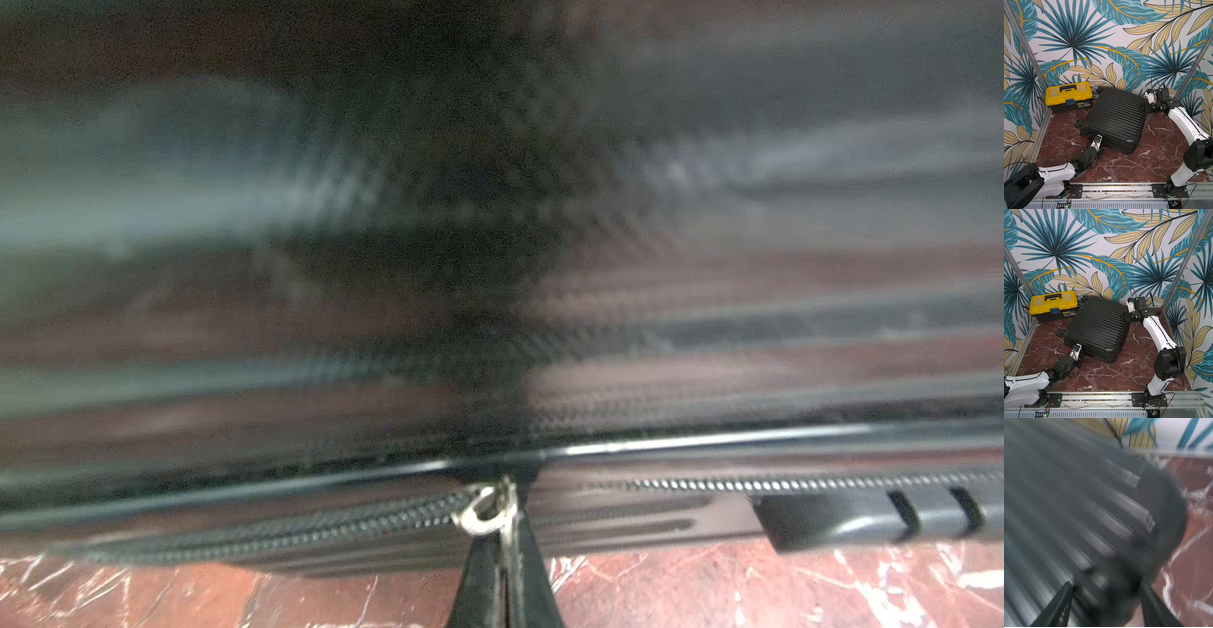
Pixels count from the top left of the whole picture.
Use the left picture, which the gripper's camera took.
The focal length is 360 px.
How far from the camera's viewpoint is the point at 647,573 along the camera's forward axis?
0.160 m

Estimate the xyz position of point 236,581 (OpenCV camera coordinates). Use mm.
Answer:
(-123, 116, 170)

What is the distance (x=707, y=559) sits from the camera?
0.530 feet

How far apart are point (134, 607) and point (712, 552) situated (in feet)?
0.866

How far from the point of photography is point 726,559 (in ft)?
0.528

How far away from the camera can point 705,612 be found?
150 millimetres

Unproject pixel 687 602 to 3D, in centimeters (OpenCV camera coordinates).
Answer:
(7.8, 11.3, 15.3)

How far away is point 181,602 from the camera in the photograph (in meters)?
0.167

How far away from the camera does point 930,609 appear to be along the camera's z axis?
14.6cm

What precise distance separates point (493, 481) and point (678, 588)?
0.129 m

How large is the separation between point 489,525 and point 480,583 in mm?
13

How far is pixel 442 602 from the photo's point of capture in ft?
0.521

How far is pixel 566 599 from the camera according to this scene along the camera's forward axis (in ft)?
0.514

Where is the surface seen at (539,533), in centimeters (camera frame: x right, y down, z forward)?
(1.3, 7.0, 12.4)

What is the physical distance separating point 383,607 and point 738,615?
5.85 inches

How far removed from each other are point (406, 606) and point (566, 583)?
2.76 inches

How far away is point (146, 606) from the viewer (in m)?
0.167
